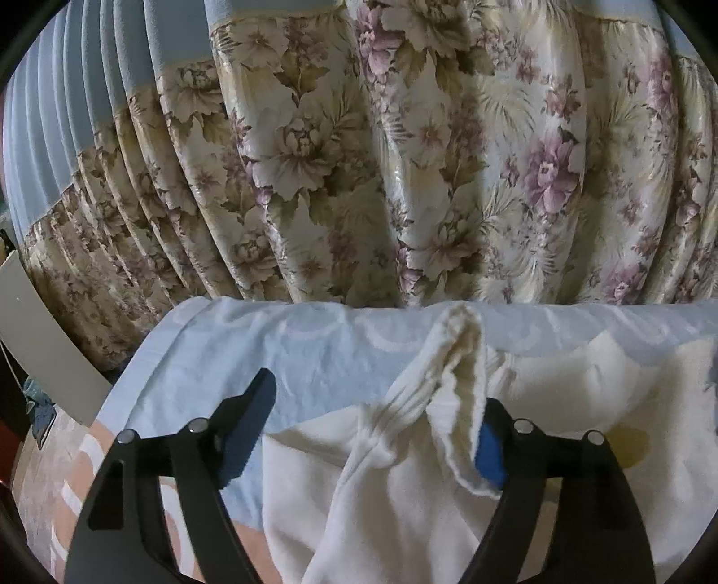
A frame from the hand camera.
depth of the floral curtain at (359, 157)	44.4 centimetres
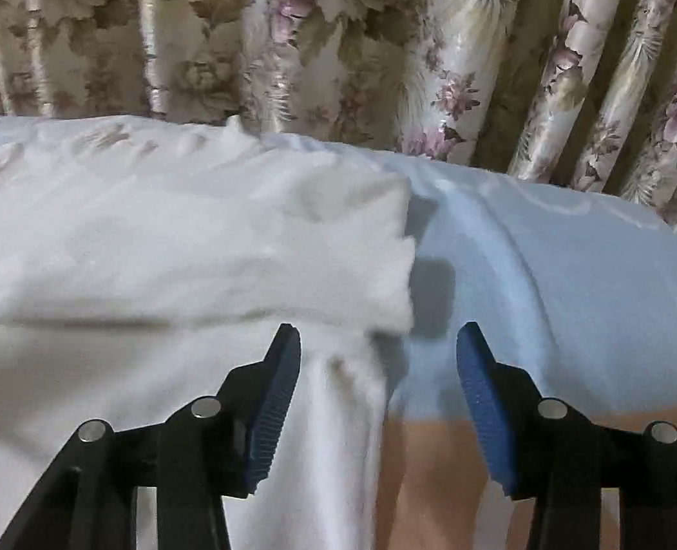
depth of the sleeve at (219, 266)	21.3 centimetres
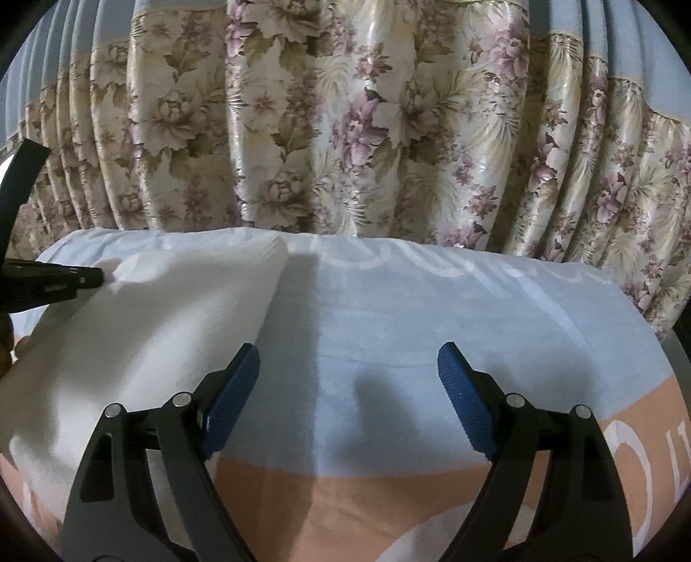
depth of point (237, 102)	35.3 centimetres
